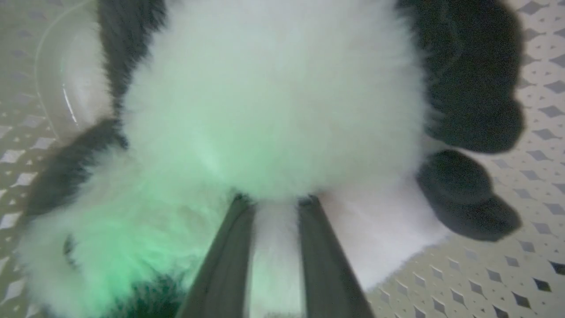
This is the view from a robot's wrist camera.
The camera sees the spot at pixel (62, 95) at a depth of 0.11m.
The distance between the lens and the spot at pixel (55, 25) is 0.10m.
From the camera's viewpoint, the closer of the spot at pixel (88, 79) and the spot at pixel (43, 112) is the spot at pixel (43, 112).
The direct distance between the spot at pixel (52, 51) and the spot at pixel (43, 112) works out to 0.03m.
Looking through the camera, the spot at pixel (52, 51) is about 0.11m away.
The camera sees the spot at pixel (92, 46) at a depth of 0.12m.
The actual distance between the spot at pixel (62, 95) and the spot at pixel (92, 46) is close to 0.03m.
